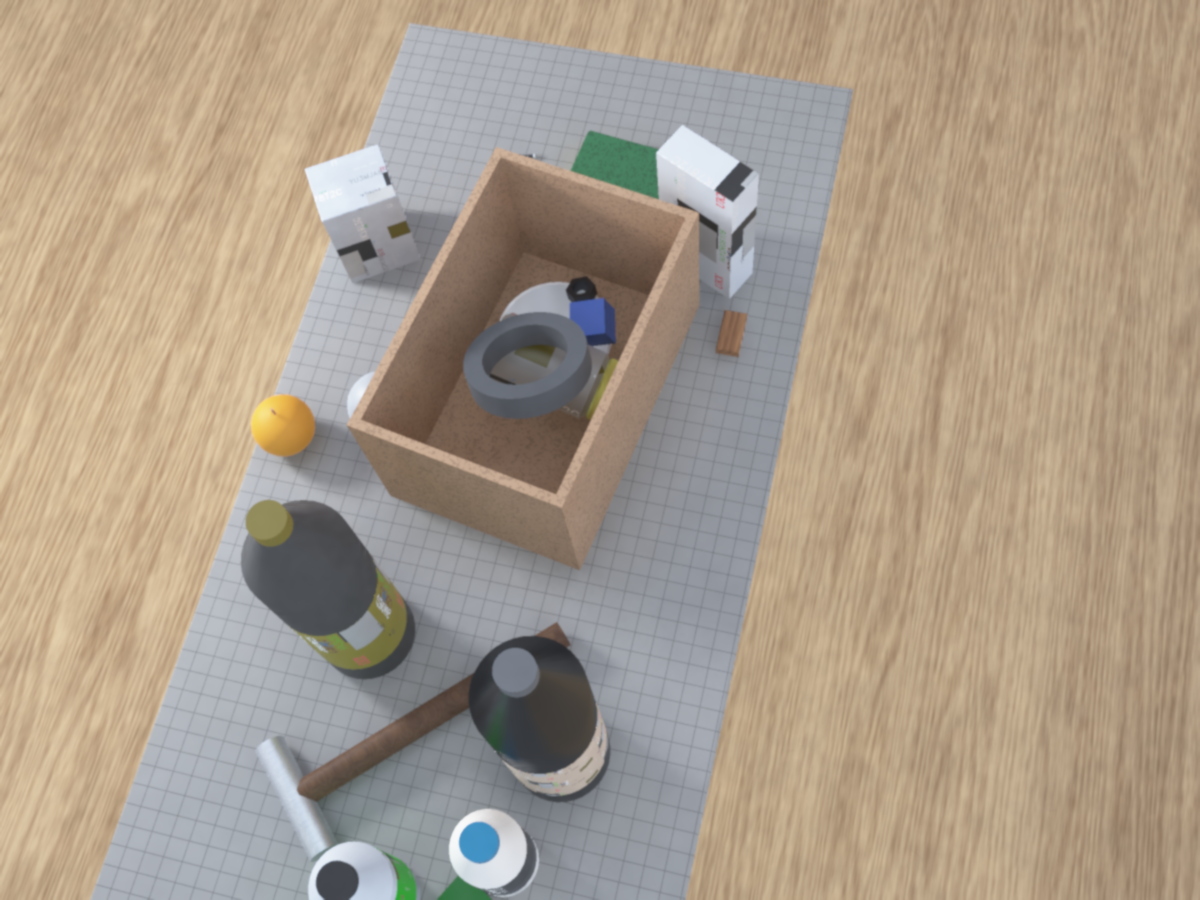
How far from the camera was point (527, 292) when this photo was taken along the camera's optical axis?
4.298 ft

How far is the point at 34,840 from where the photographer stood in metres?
2.01

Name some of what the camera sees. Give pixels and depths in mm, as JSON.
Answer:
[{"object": "cube", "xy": [595, 320], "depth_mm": 1223}, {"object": "nut", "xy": [580, 286], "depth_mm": 1301}]

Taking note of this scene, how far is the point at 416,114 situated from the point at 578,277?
27.9cm

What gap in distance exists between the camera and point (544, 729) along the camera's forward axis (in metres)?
0.92

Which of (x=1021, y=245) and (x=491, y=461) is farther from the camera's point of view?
(x=1021, y=245)

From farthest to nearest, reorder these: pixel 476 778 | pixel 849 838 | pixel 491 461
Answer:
1. pixel 849 838
2. pixel 491 461
3. pixel 476 778

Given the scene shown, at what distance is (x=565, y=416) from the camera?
129.2 cm

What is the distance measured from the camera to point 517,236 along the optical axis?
1.33m

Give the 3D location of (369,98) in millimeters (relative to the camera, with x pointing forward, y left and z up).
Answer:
(2502, 435, 664)

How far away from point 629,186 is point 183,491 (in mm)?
1175

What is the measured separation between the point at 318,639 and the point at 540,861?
273 millimetres

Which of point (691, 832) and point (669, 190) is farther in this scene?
point (669, 190)

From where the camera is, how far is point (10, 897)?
1.98 metres

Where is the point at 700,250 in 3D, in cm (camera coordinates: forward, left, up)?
(128.9, -9.8, 19.4)

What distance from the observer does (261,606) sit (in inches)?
48.91

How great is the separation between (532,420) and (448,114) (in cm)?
38.3

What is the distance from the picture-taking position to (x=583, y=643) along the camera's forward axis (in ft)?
3.96
